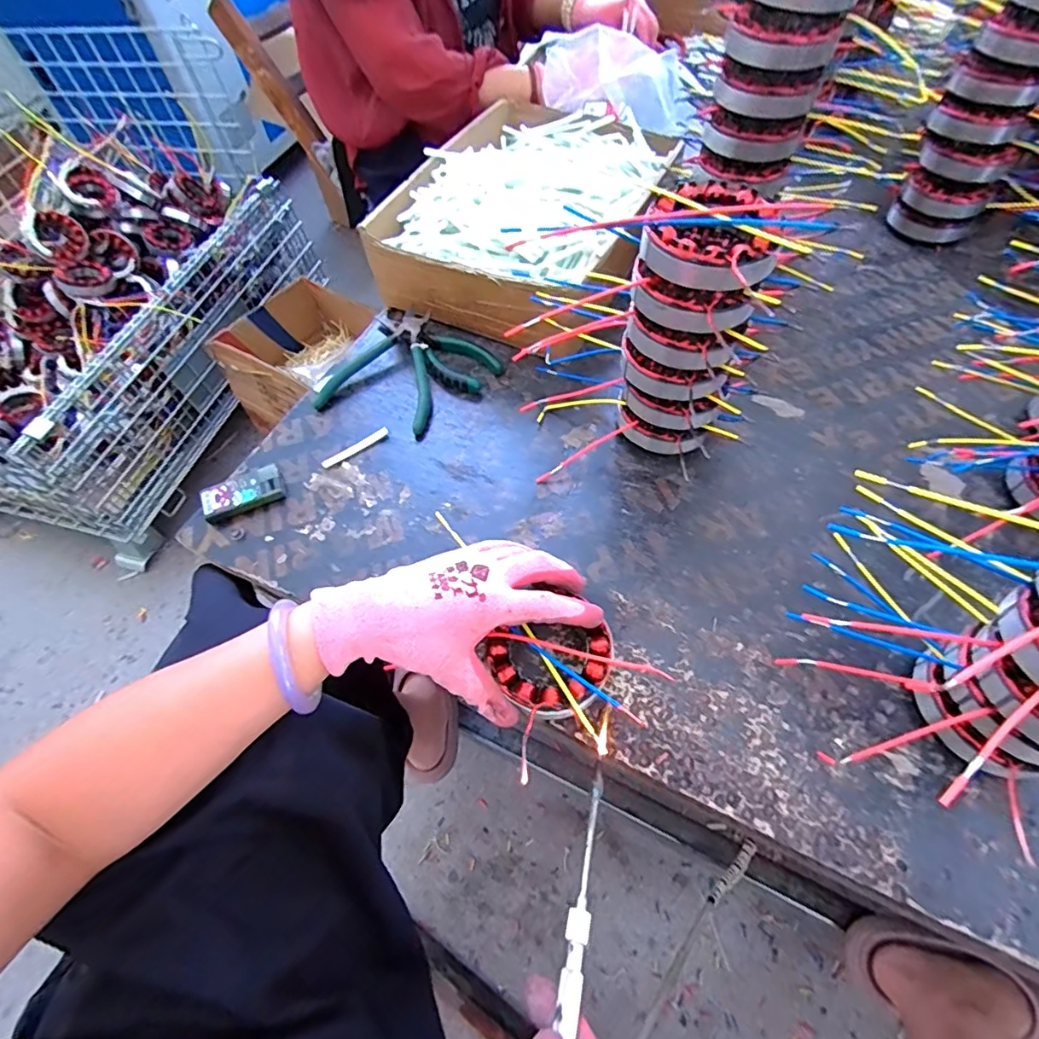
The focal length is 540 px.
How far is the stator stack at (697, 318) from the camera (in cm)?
41.8
